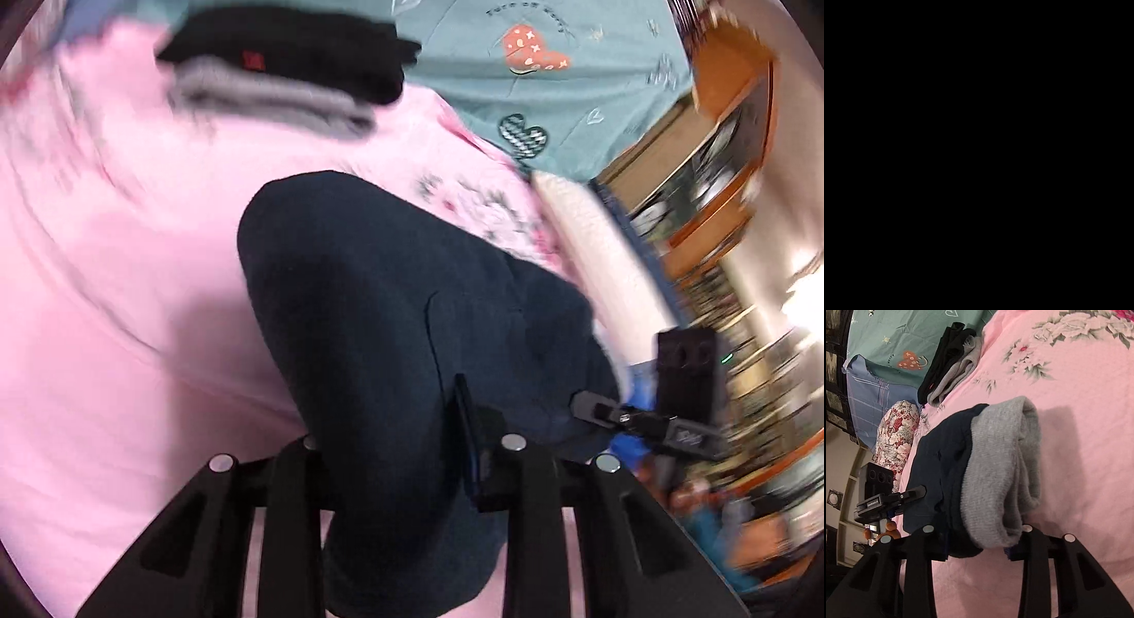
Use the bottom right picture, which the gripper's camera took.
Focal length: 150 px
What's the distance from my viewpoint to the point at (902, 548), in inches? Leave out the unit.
2.6

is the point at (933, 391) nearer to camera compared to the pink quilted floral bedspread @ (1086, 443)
No

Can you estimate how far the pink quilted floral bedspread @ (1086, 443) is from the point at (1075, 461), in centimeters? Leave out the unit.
2.0

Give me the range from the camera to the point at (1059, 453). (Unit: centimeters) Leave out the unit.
11.5

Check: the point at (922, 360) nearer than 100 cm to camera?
Yes

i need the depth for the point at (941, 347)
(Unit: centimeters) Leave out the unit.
29.2

